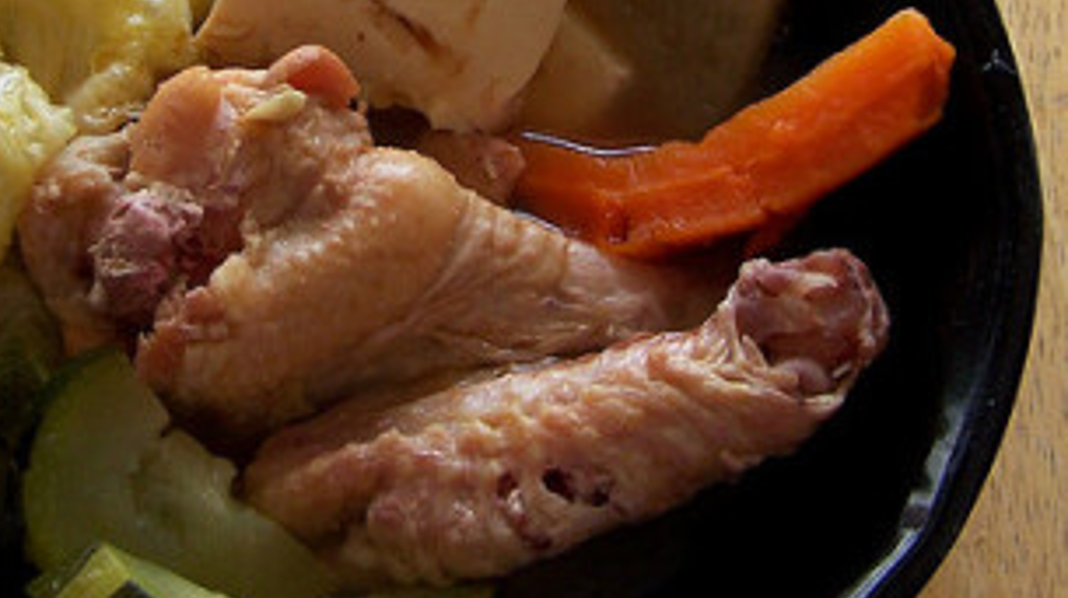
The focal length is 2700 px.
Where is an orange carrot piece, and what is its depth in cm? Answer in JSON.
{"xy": [751, 152], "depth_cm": 34.9}
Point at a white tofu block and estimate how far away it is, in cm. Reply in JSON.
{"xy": [390, 1], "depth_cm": 35.1}
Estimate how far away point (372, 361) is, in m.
0.339
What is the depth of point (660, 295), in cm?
34.8
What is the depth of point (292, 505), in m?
0.326
